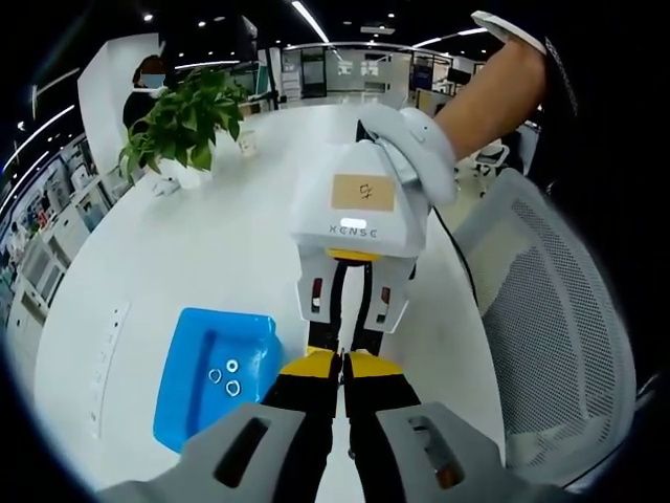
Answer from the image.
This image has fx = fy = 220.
For my depth test, please say which of the point at (422, 301) and the point at (202, 371) is the farther object.
Options: the point at (202, 371) | the point at (422, 301)

the point at (422, 301)

How much distance lies between the point at (281, 344) and the point at (192, 364), point to point?
Options: 7.3 cm | 11.8 cm | 4.5 cm

11.8 cm

Please estimate how far the point at (422, 301) lies from the point at (330, 200).
Options: 101.9 cm | 22.8 cm | 48.2 cm | 10.8 cm

22.8 cm

Given the point at (208, 182) and the point at (192, 364), return the one closer to the camera.
Options: the point at (192, 364) | the point at (208, 182)

the point at (192, 364)

depth of the point at (281, 344)
Options: 44.9 cm | 23.2 cm | 11.9 cm

23.2 cm

dist the point at (184, 160) to the point at (208, 182)?
Options: 14.6 cm | 9.2 cm

14.6 cm

From where this photo was taken, how far away is the point at (330, 200)?
Options: 5.6 cm | 2.1 cm | 9.2 cm | 3.4 cm

9.2 cm

